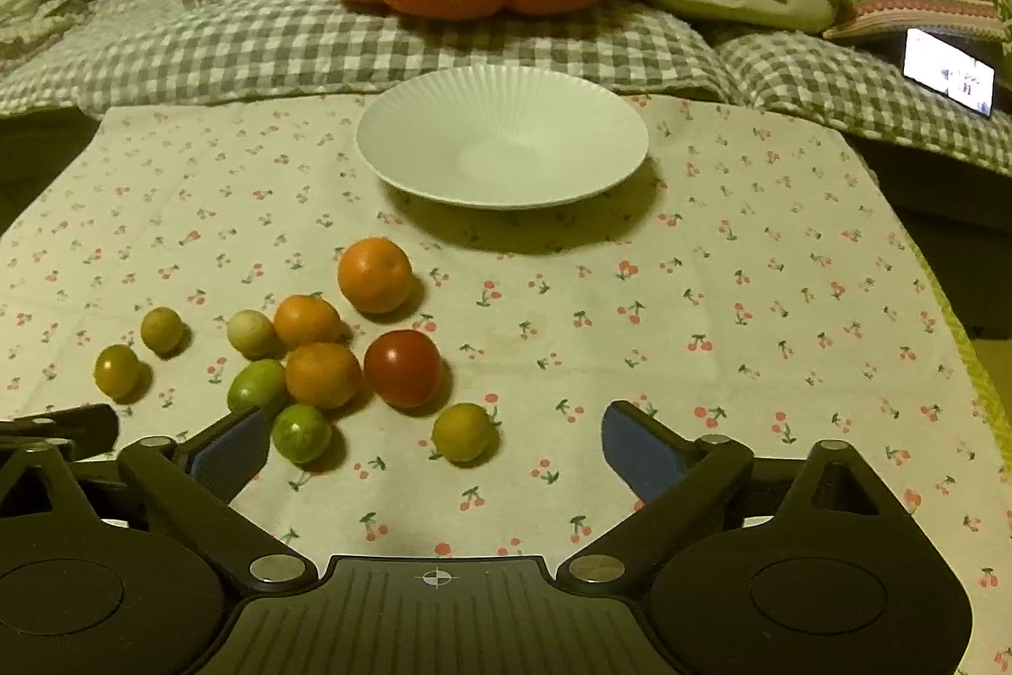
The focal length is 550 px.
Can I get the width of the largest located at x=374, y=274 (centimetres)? approx. 4.1 centimetres
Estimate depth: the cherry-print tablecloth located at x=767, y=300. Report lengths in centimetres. approx. 29.1 centimetres
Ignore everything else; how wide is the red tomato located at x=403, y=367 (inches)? approx. 1.4 inches
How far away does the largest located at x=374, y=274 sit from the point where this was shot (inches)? approx. 11.4 inches
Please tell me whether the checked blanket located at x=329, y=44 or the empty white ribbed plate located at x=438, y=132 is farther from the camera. the checked blanket
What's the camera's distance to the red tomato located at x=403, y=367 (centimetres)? approx. 25.1 centimetres
